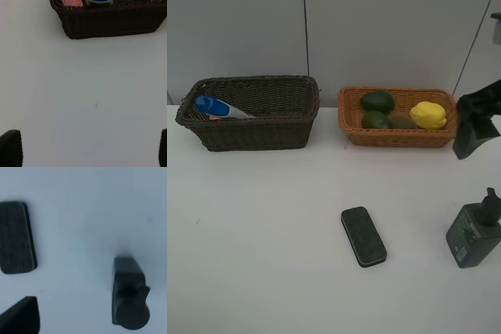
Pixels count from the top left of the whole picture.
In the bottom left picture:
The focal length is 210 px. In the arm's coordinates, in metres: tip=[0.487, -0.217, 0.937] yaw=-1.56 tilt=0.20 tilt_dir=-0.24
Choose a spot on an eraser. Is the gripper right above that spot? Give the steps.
Eraser: at (15, 236)
Where the gripper would land: (106, 245)
Error right in the image ≈ -0.130 m
Error up in the image ≈ 0.016 m
Image right, in the arm's axes = (cos(yaw), sin(yaw)) = (cos(-1.56), sin(-1.56)) = (0.011, -1.000)
Image up, in the arm's axes = (-sin(yaw), cos(yaw)) = (1.000, 0.011)
Move = error right · image right + error up · image up = -0.130 · (0.011, -1.000) + 0.016 · (1.000, 0.011) = (0.015, 0.130) m
Target = tip + move = (0.487, -0.217) + (0.015, 0.130) = (0.502, -0.087) m
Length of the move = √(0.015² + 0.130²) = 0.131 m
Lined up (within 0.02 m)? 0.131 ≥ 0.02, so no
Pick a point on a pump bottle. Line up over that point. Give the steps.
Pump bottle: at (129, 295)
Where the gripper would land: (106, 245)
Error right in the image ≈ 0.018 m
Error up in the image ≈ -0.027 m
Image right, in the arm's axes = (cos(yaw), sin(yaw)) = (cos(-1.56), sin(-1.56)) = (0.011, -1.000)
Image up, in the arm's axes = (-sin(yaw), cos(yaw)) = (1.000, 0.011)
Move = error right · image right + error up · image up = 0.018 · (0.011, -1.000) + (-0.027) · (1.000, 0.011) = (-0.027, -0.018) m
Target = tip + move = (0.487, -0.217) + (-0.027, -0.018) = (0.460, -0.235) m
Length of the move = √((-0.027)² + (-0.018)²) = 0.032 m
Lined up before moving (within 0.02 m)? 0.032 ≥ 0.02, so no
